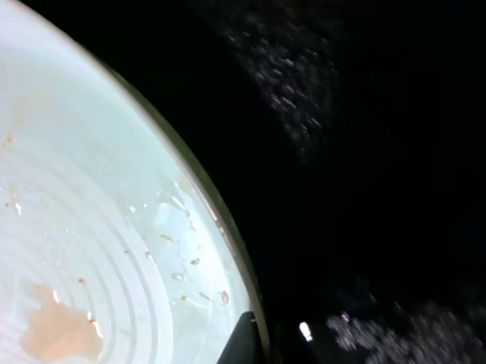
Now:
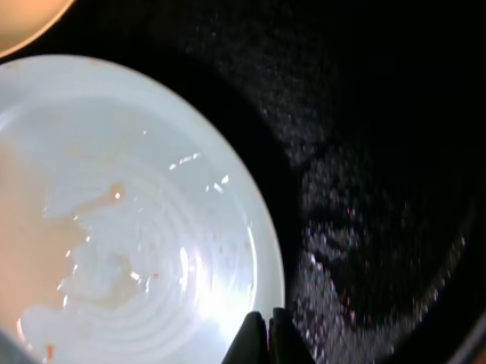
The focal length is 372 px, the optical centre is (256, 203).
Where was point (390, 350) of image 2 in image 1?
out of view
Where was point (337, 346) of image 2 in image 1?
out of view
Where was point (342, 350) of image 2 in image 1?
out of view
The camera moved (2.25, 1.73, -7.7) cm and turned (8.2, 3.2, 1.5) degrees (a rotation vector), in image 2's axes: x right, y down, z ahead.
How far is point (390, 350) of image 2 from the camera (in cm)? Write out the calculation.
Same point in image 1: out of view, so can't triangulate
Depth ~ 16.4 cm
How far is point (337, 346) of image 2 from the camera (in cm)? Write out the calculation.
Same point in image 1: out of view, so can't triangulate
Depth ~ 16.9 cm
